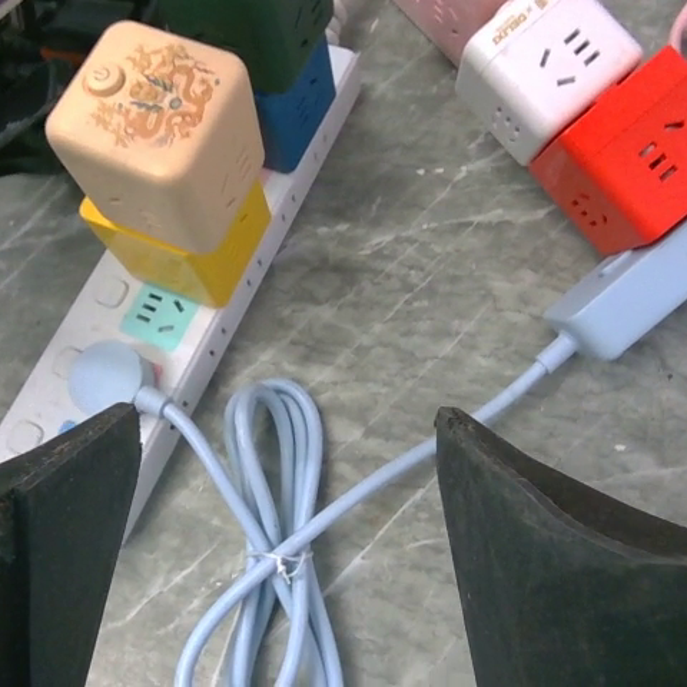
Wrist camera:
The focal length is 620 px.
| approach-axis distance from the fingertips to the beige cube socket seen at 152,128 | 10.5 centimeters |
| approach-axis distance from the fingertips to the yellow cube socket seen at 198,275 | 11.5 centimeters |
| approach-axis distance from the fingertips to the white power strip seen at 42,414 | 8.3 centimeters |
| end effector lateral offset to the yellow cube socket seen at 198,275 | 4.3 centimeters left |
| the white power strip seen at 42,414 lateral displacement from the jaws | 12.4 centimeters left |
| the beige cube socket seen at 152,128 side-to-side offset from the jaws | 4.7 centimeters left |
